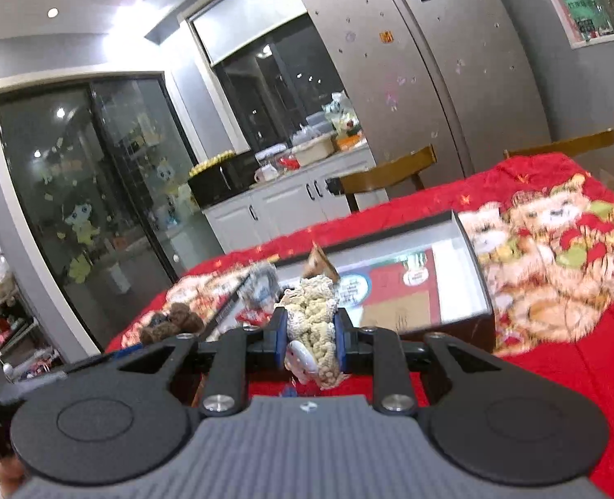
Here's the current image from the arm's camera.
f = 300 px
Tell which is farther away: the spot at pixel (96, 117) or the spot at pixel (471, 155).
spot at pixel (96, 117)

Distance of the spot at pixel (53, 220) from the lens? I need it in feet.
4.2

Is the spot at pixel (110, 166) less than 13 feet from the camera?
yes

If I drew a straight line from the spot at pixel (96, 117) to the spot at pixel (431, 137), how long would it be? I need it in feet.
6.9

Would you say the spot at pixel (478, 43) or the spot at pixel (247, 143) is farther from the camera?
spot at pixel (247, 143)

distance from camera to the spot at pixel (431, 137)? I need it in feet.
4.2

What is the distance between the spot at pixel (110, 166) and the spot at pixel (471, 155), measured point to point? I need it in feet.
7.1

